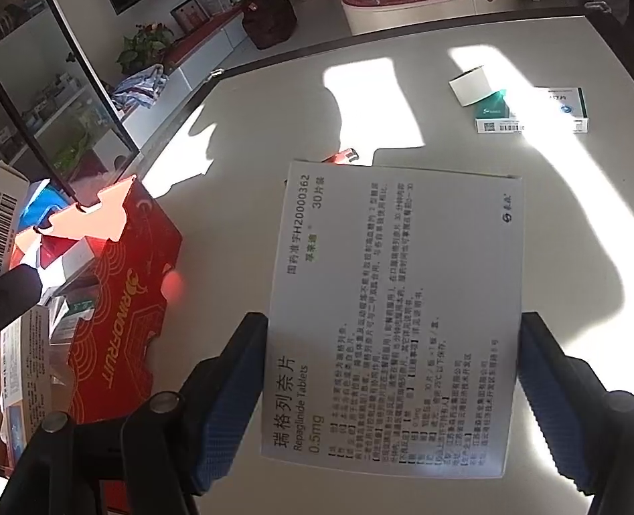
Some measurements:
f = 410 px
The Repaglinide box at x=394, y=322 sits 10.6 centimetres from the camera.
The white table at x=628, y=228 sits 23.3 centimetres from the camera.
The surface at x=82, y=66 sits 153.8 centimetres from the camera.
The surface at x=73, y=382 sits 24.4 centimetres from the camera.
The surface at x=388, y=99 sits 45.4 centimetres from the camera.
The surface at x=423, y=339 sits 10.4 centimetres from the camera.
